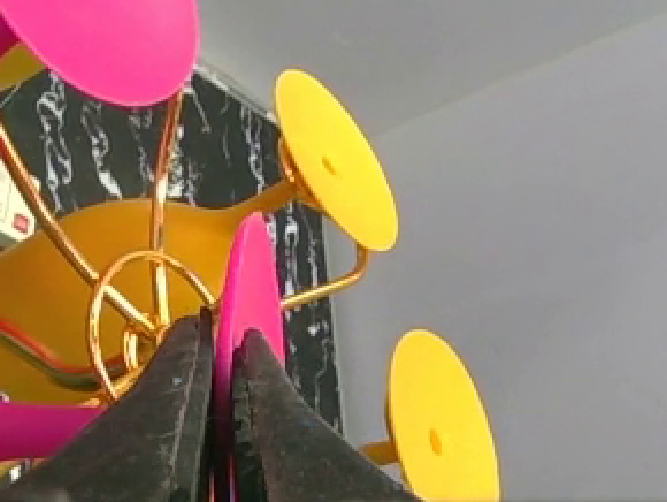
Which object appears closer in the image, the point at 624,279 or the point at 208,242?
the point at 208,242

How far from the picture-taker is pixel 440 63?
3.157ft

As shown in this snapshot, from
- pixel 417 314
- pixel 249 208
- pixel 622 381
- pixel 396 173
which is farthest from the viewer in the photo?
pixel 396 173

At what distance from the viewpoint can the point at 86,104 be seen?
0.725 m

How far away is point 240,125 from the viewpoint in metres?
0.921

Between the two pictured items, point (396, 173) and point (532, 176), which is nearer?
point (532, 176)

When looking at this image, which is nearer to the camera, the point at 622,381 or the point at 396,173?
the point at 622,381

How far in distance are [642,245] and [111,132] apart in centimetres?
48.0

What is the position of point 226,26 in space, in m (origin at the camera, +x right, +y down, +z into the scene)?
(-0.107, -0.223, 0.888)

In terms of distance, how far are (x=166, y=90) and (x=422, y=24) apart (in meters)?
0.715

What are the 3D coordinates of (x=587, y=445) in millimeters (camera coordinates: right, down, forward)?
(217, 167, 807)

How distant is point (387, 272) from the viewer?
39.17 inches

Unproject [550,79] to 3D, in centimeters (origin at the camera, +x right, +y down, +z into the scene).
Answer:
(22.3, -17.8, 95.8)

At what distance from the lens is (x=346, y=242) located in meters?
1.033

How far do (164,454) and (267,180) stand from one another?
847 mm

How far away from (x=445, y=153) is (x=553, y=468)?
1.180 ft

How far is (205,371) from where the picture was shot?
0.123 meters

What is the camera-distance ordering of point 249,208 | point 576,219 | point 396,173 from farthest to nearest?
1. point 396,173
2. point 576,219
3. point 249,208

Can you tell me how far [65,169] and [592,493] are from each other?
20.24 inches

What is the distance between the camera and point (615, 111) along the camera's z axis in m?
0.901

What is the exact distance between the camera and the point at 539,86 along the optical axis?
96.4 centimetres

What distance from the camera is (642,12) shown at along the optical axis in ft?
2.985

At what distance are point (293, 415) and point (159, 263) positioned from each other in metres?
0.149
